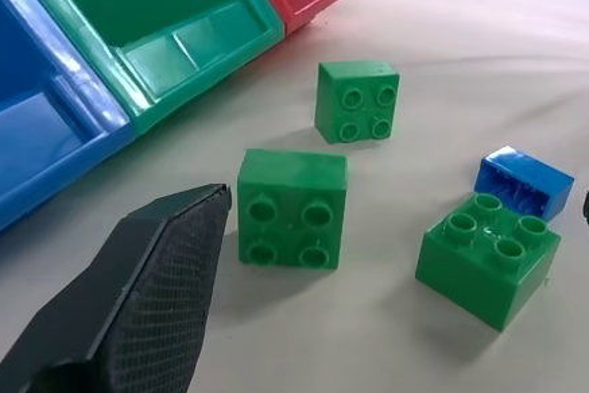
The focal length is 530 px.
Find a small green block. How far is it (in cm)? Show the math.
Location: (355, 103)
Endpoints: (317, 102), (395, 102)
Span in the image = 395 - 317 = 78 px
True span: about 3.5 cm
Depth = focal length * true span / span in the image = 530 * 3.5 / 78 = 23.8 cm
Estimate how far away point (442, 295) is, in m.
0.17
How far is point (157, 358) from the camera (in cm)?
6.8
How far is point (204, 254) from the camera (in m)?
0.09
